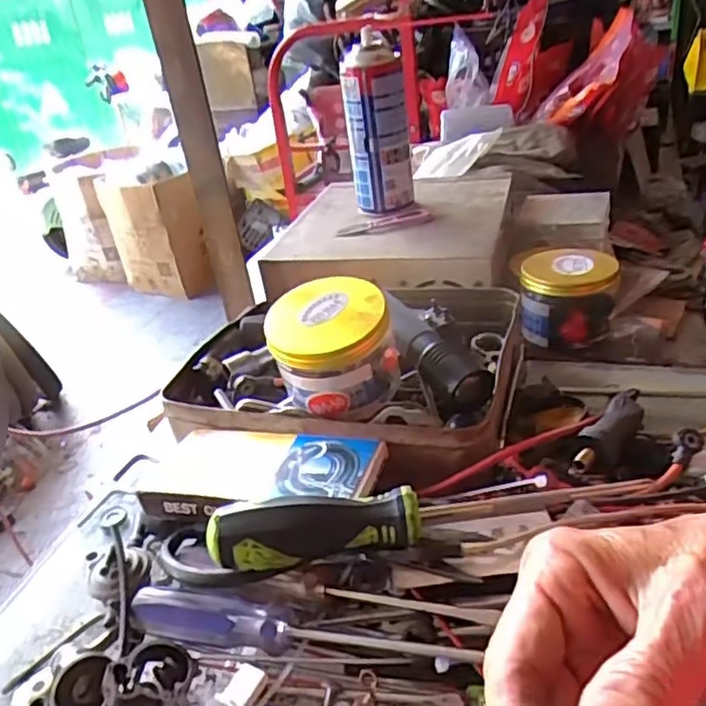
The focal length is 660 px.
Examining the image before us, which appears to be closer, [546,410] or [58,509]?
[546,410]

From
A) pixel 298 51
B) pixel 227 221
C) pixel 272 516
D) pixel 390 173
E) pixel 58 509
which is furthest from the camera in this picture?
pixel 58 509

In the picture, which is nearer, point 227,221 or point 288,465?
point 288,465

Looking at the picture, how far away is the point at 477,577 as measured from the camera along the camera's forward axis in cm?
32.5

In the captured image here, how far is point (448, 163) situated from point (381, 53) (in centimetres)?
30.3

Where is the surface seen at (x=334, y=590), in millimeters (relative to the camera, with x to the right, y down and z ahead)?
(-10, 125, 344)

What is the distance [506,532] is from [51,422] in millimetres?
2651

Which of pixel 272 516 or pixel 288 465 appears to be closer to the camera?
pixel 272 516

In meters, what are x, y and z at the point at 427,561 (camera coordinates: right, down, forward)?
(0.038, 0.106, 0.333)

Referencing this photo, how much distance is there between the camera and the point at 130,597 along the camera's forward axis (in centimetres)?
36.6

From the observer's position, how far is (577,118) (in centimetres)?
108.1

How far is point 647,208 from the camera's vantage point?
3.681ft

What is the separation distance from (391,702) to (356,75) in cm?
57.2

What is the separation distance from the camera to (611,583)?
20.8 centimetres

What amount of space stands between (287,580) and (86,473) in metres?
2.055

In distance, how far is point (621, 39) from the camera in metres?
1.052

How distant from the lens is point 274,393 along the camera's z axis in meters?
0.487

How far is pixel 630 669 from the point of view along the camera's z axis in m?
0.176

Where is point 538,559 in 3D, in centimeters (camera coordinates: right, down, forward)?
(6.1, 6.8, 21.6)

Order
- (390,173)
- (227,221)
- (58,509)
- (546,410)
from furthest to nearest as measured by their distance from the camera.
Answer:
(58,509)
(390,173)
(227,221)
(546,410)

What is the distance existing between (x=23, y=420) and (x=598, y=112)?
2332 millimetres

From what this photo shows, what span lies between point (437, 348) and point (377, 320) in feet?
0.159

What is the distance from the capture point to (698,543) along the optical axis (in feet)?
0.676
